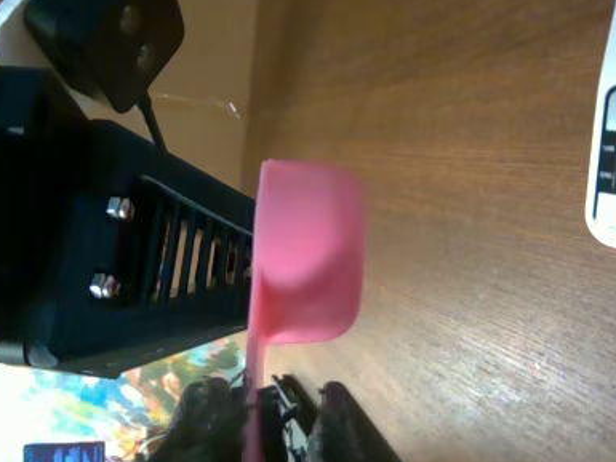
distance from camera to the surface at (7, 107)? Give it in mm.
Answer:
111 mm.
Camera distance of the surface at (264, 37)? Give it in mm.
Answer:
813 mm.
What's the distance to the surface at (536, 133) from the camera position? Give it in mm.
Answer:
270 mm.
